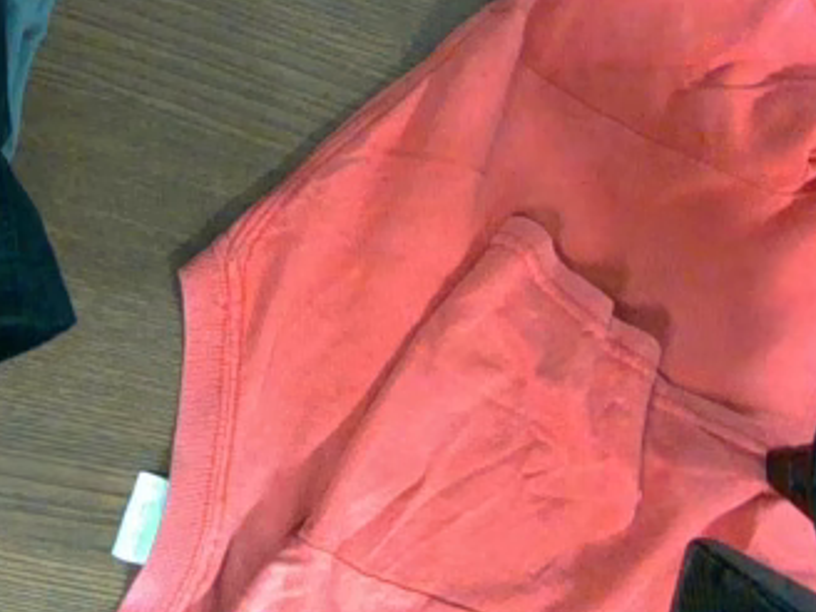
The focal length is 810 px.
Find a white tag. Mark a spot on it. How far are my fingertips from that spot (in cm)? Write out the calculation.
Where the fingertips would meet: at (281, 587), depth ≈ 9.5 cm
White tag: at (140, 523), depth ≈ 31.2 cm
Ahead = object depth − fingertip depth = 31.2 − 9.5 = 21.7 cm
Right of the fingertips ≈ -5.6 cm
Down from the fingertips ≈ 5.2 cm
Total distance = √(ahead² + right² + down²) = √(21.7² + (-5.6)² + 5.2²) = 23.0 cm
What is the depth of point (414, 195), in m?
0.336
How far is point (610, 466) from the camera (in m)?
0.342
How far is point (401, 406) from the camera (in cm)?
32.8
